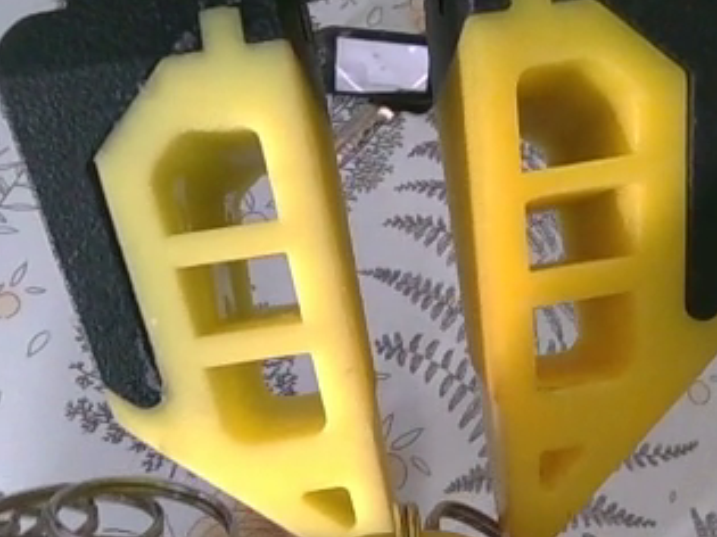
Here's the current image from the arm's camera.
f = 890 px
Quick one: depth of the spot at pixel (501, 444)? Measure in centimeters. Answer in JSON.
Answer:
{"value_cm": 9.5}
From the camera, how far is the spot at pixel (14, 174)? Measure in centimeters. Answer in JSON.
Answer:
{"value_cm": 26.2}
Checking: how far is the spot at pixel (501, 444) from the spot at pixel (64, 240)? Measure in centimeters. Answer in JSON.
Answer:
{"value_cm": 4.9}
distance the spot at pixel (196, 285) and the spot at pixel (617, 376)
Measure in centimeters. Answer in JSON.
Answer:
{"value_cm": 4.5}
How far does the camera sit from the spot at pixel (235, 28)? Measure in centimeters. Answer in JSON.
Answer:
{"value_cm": 8.1}
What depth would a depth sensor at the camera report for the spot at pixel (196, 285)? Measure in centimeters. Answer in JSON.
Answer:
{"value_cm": 9.2}
